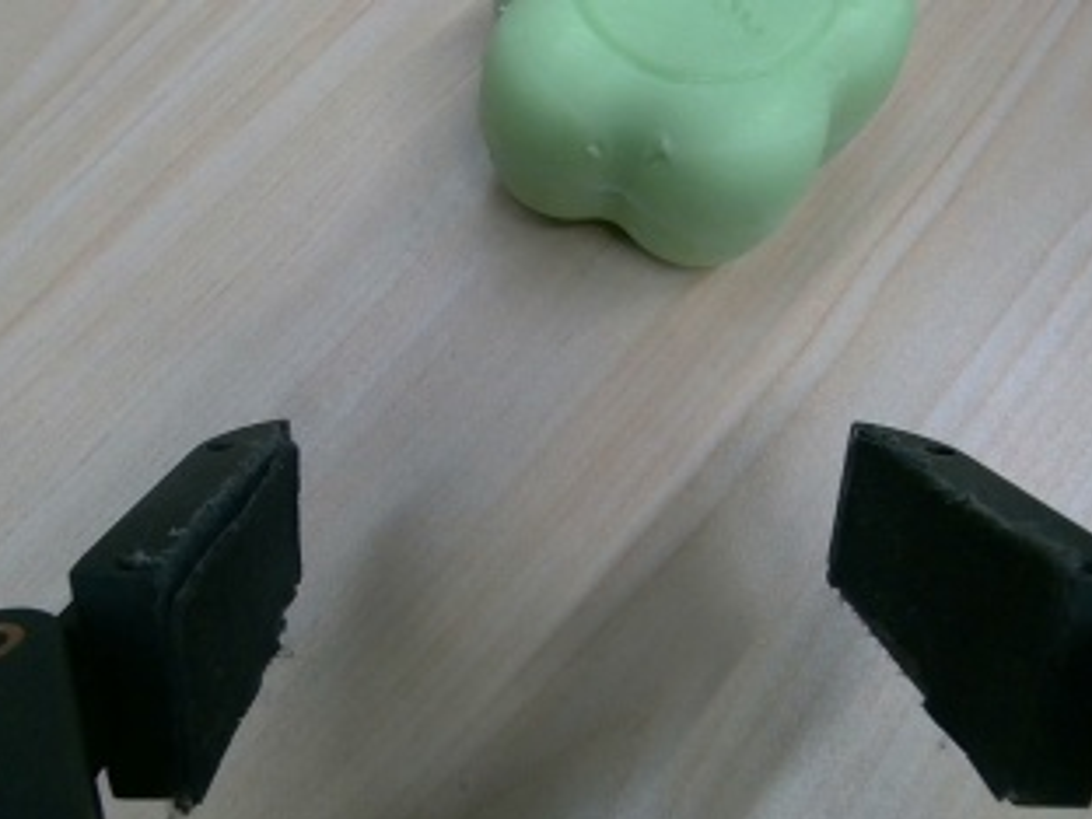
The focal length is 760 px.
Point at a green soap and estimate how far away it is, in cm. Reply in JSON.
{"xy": [673, 110], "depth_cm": 10.3}
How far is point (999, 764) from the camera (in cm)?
7.0
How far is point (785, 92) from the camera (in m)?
0.103
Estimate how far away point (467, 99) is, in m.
0.143
